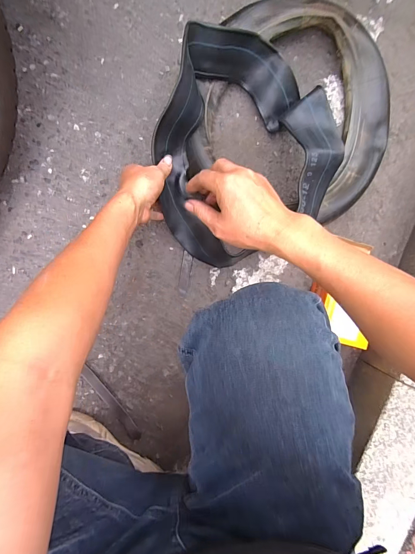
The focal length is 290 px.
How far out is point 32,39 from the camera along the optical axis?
539mm

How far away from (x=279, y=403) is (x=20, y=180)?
1.890ft

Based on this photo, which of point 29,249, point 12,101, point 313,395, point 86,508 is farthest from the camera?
point 29,249

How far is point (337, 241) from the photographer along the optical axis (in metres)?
0.307

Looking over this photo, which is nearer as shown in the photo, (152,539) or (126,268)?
(152,539)

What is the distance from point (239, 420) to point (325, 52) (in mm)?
699

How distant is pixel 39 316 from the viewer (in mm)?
235

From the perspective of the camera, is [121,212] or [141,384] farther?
[141,384]

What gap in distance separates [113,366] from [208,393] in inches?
14.39

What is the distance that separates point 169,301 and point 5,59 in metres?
0.431

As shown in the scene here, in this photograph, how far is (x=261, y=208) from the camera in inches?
12.63

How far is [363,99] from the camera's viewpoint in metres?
0.568

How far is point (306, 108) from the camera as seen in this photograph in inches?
19.35

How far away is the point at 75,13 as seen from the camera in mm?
543

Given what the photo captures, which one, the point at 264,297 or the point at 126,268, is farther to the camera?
the point at 126,268

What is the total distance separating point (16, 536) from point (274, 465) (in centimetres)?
18.9

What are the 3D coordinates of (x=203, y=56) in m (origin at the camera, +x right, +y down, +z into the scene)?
(-0.008, -0.374, 0.500)

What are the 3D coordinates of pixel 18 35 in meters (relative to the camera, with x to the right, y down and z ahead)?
(-0.344, -0.439, 0.535)

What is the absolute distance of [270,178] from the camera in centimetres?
59.0

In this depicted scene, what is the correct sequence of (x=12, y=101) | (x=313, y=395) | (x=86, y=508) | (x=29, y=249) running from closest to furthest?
1. (x=313, y=395)
2. (x=86, y=508)
3. (x=12, y=101)
4. (x=29, y=249)

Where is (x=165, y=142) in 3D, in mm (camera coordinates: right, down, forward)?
(-66, -213, 469)

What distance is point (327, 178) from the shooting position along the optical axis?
0.504m

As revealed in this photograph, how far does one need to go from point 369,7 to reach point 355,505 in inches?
33.39
